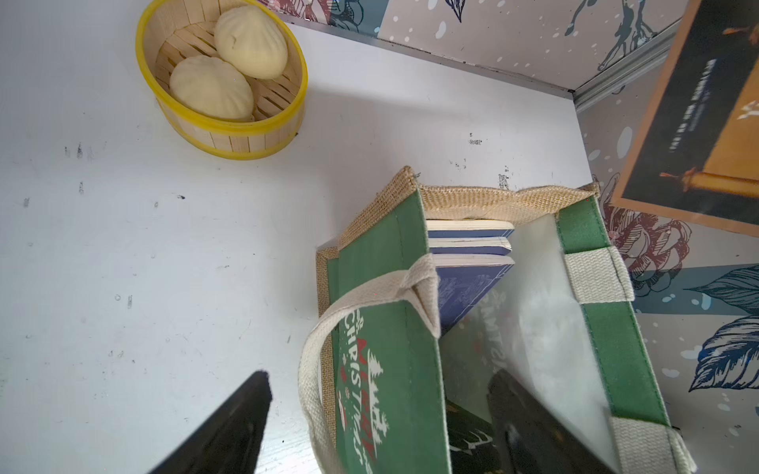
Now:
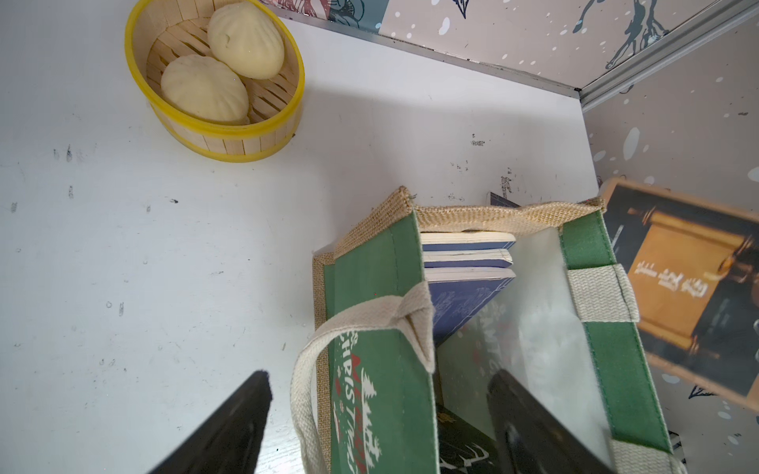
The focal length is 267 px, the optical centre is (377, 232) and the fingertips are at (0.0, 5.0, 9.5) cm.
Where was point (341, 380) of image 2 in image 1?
[346, 367]
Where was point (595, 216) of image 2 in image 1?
[590, 201]
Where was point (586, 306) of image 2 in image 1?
[583, 288]
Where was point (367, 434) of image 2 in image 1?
[374, 412]
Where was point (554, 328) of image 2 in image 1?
[553, 311]
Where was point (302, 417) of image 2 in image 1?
[309, 400]
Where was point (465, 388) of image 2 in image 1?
[467, 379]
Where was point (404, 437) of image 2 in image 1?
[411, 405]
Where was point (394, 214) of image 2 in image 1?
[399, 194]
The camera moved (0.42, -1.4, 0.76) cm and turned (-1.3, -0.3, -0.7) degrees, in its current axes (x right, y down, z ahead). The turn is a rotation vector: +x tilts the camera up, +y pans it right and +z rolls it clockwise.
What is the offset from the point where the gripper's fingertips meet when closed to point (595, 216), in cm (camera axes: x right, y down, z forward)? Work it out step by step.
Match in image 1: (590, 201)
Lens distortion: small, but non-square pixels can throw off triangulation
Estimated depth ≈ 20.2 cm
Right of the camera ≈ 16.6 cm
Down from the camera ≈ -1.1 cm
Offset = (right, down, depth) − fingertips = (16.6, -1.1, 20.2) − (0.0, 5.0, 9.5) = (16.6, -6.1, 10.7) cm
Between the fingers? no
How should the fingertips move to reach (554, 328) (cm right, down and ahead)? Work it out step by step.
Match in image 1: (553, 311)
Lens distortion: small, but non-square pixels can throw off triangulation
Estimated depth ≈ 22.4 cm
Right of the camera ≈ 14.9 cm
Down from the camera ≈ 7.6 cm
Offset = (right, down, depth) − fingertips = (14.9, 7.6, 22.4) − (0.0, 5.0, 9.5) = (14.9, 2.6, 12.9) cm
Between the fingers? no
